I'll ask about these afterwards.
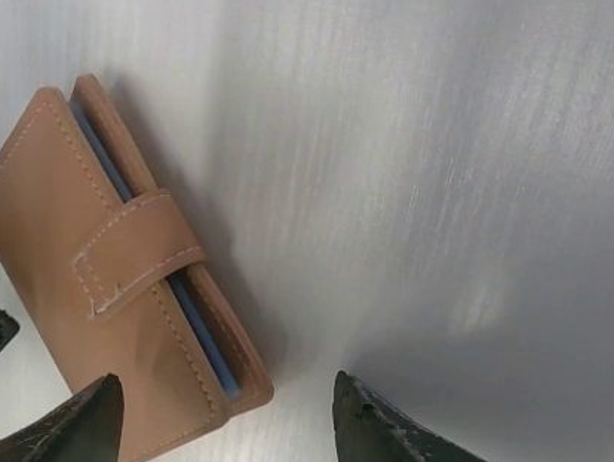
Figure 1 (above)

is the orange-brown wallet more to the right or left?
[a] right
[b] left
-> b
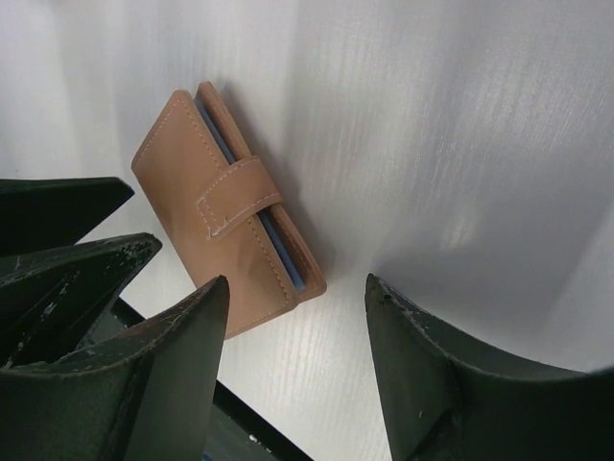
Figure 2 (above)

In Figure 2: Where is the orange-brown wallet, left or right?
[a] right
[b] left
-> b
